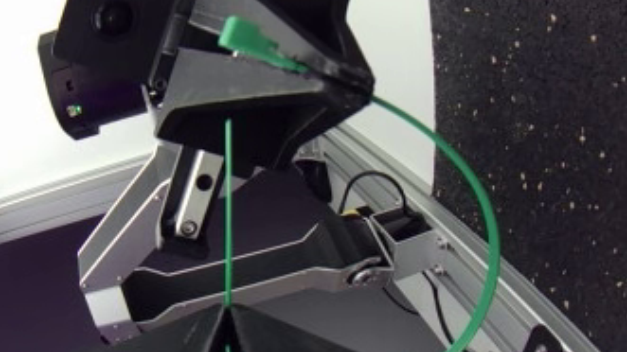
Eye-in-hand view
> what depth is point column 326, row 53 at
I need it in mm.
~77 millimeters
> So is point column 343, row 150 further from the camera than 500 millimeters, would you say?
yep
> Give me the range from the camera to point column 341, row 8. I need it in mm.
~138 millimeters
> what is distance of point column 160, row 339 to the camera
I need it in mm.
~70 millimeters
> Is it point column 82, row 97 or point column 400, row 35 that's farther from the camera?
point column 400, row 35
